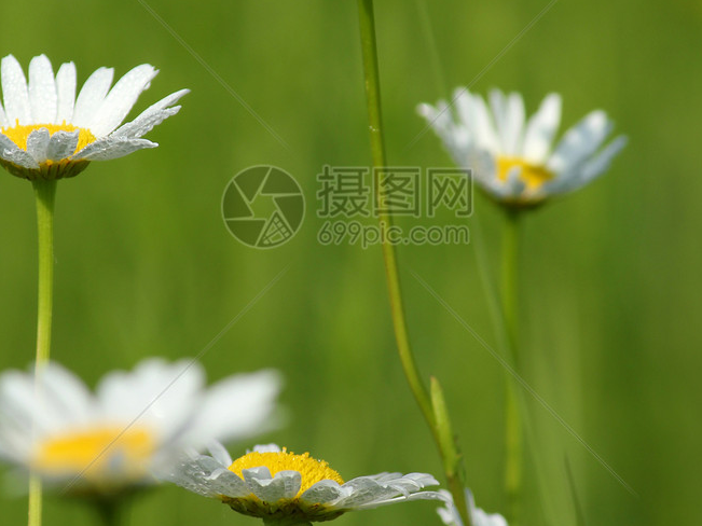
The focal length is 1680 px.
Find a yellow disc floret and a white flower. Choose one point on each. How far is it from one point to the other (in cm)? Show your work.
Yellow disc floret: at (96, 454), depth ≈ 21.2 cm
White flower: at (101, 423), depth ≈ 22.3 cm
Offset in the image plane ≈ 0.3 cm
Depth offset = 22.3 - 21.2 = 1.1 cm
Total distance = √(offset in the image plane² + depth offset²) = √(0.3² + 1.1²) = 1.1 cm
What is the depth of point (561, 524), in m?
0.301
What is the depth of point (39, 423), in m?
0.216
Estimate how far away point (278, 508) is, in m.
0.248
